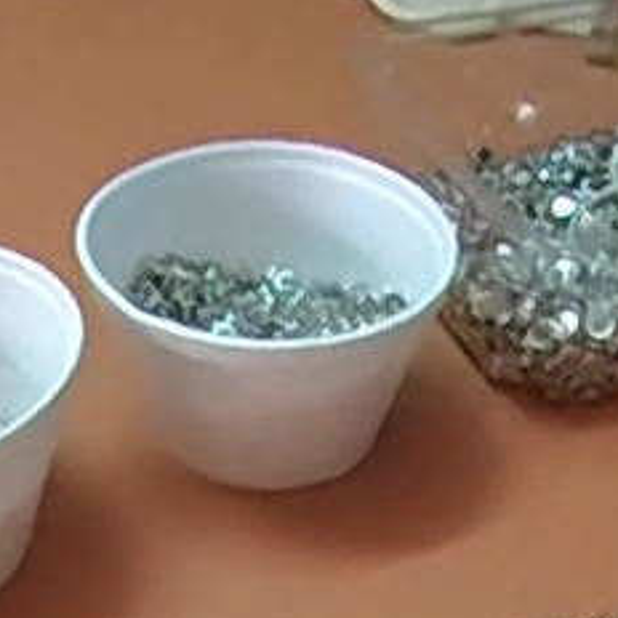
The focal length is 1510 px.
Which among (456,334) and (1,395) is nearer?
(1,395)

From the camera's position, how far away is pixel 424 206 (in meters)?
0.57

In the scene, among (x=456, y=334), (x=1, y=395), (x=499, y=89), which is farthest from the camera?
(x=499, y=89)

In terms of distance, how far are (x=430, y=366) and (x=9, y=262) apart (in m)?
0.19

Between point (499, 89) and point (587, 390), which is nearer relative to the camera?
point (587, 390)

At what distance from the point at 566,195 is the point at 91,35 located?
0.991 ft

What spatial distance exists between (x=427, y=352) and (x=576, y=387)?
2.92 inches

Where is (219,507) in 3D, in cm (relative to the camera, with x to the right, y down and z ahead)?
(-3.2, 7.1, 54.2)

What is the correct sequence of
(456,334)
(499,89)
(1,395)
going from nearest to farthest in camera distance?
(1,395), (456,334), (499,89)

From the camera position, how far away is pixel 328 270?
0.61 meters

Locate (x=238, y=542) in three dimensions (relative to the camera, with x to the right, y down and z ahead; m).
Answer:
(-0.025, 0.081, 0.527)

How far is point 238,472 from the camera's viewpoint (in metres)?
0.55

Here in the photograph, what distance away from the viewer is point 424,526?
0.54 meters

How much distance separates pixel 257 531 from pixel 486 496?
8.5 centimetres

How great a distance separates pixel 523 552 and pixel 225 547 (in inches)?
4.14

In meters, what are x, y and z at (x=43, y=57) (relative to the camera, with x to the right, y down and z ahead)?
(-0.145, -0.138, 0.828)

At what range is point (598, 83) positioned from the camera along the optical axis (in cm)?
84.3

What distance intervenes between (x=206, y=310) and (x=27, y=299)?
79 millimetres

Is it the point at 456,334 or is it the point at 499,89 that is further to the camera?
the point at 499,89

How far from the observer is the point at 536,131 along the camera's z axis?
0.78 m

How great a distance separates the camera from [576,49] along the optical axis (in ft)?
2.87

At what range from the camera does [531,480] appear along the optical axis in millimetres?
555

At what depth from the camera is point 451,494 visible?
1.813 ft
